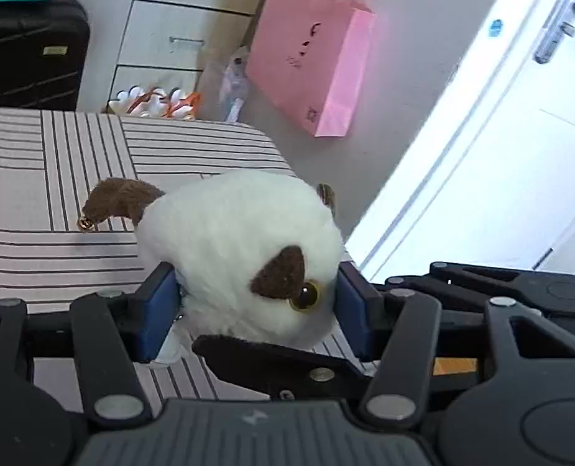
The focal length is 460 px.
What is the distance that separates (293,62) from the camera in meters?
0.919

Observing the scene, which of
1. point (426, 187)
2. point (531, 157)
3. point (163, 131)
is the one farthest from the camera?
point (531, 157)

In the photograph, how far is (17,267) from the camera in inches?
9.50

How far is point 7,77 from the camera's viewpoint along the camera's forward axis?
0.725 m

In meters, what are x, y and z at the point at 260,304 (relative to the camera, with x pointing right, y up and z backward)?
(-0.008, -0.022, -0.144)

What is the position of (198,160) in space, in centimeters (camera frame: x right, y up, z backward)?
(-7.6, 6.2, -38.9)

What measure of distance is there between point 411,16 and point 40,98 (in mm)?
734

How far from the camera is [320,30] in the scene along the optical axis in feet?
2.795

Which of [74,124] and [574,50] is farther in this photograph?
[574,50]

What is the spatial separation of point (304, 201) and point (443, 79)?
659 mm

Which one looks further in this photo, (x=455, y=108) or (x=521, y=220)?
(x=521, y=220)

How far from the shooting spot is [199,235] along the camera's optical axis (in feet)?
0.484

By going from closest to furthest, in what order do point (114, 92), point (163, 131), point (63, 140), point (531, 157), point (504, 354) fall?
point (504, 354) → point (63, 140) → point (163, 131) → point (531, 157) → point (114, 92)

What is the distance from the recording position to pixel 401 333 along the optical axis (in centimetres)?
9.4

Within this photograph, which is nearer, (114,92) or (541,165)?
(541,165)

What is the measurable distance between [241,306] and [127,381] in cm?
7.6

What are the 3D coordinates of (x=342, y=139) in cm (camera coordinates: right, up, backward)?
(11.3, 18.7, -92.4)

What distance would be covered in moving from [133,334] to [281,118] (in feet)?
3.421

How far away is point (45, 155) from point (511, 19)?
70.8 centimetres

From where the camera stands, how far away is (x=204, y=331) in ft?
0.507

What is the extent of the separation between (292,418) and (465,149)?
2.860 ft

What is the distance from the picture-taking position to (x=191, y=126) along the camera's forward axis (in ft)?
1.385

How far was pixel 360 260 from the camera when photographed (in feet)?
3.325
